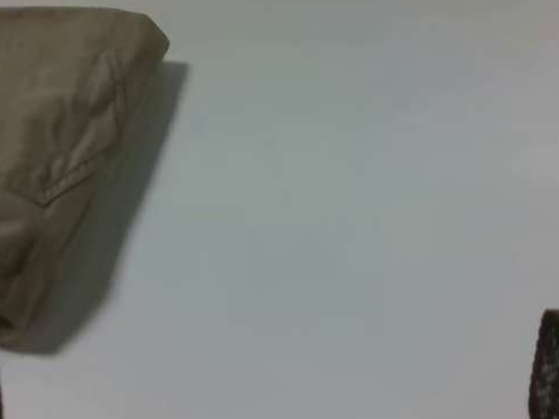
Q: Does pixel 323,356 lie beyond 90 cm of the camera? (Y/N)
A: N
Q: How far is it from pixel 128,350 over to pixel 220,158?
A: 16.7 cm
Q: From the camera's point of view, which is nearer: pixel 213,48 or pixel 220,158?
A: pixel 220,158
Q: I'd like to know which is nearer the camera: pixel 437,189 or pixel 525,24.
A: pixel 437,189
